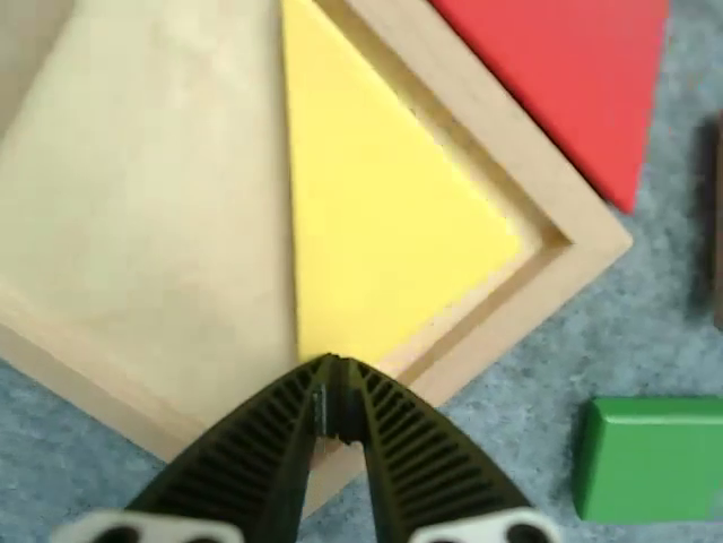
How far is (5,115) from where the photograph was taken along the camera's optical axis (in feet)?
0.335

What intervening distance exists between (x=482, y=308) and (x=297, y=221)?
0.151ft

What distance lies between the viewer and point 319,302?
118mm

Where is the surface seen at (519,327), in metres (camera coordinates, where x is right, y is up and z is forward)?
(0.032, -0.012, 0.115)

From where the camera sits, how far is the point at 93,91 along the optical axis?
101mm

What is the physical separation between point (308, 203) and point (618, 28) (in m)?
0.067

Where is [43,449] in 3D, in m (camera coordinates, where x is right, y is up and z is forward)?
(-0.095, -0.051, 0.146)

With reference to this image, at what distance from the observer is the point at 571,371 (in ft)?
0.429

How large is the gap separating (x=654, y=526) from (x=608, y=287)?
8.4cm

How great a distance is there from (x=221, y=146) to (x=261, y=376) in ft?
0.189

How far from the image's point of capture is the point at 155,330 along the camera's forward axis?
0.125 meters

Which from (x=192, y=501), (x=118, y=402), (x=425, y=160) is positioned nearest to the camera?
(x=192, y=501)

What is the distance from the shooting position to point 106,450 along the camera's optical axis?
0.478 ft

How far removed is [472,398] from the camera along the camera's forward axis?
13.5cm

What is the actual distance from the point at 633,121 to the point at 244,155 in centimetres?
7.7

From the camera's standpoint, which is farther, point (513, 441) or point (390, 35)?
point (513, 441)

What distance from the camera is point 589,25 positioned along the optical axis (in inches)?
3.58

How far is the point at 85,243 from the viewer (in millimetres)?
115

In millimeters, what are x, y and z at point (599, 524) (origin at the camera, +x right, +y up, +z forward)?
(67, -75, 153)

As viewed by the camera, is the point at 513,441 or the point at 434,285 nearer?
the point at 434,285

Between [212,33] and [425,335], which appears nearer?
[212,33]

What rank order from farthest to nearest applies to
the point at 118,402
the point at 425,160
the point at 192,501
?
the point at 118,402 → the point at 425,160 → the point at 192,501

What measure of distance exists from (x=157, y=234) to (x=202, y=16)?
0.153 ft
